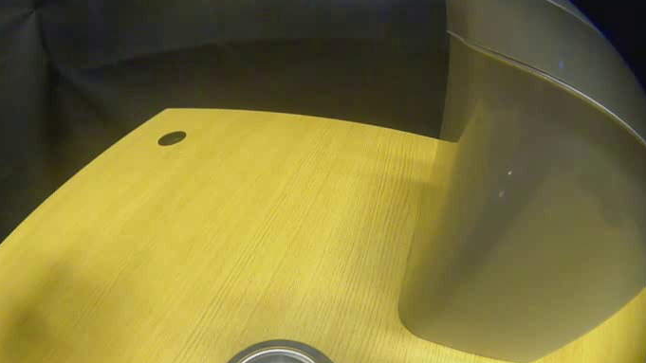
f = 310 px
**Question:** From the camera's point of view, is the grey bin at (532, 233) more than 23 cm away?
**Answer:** No

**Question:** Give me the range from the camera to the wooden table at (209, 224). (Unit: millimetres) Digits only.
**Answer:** 311

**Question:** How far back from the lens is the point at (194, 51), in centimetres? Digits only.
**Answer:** 50.3

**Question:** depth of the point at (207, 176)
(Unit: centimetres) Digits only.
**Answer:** 38.4

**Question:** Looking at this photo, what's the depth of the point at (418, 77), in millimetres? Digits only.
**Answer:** 461

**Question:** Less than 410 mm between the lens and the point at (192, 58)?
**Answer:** No

